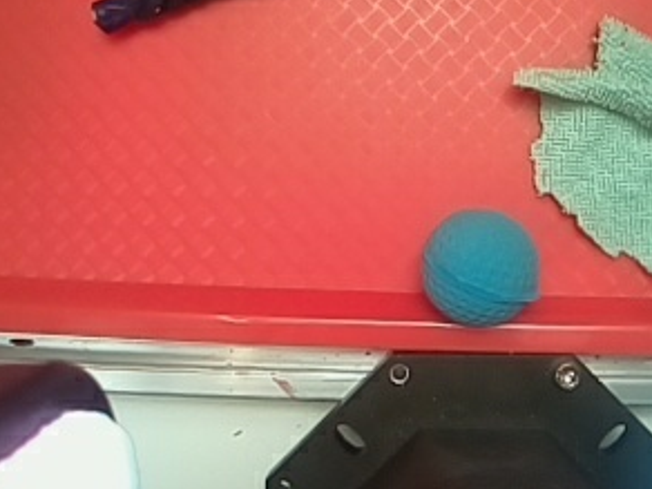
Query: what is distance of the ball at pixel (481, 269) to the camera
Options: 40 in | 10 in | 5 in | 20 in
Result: 10 in
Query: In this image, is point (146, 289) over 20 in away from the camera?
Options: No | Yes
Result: No
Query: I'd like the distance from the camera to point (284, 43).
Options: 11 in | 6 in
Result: 11 in
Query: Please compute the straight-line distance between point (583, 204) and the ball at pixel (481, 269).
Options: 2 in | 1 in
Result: 2 in
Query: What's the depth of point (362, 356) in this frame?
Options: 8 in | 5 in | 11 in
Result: 11 in
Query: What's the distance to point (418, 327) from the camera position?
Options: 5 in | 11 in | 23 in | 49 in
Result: 11 in
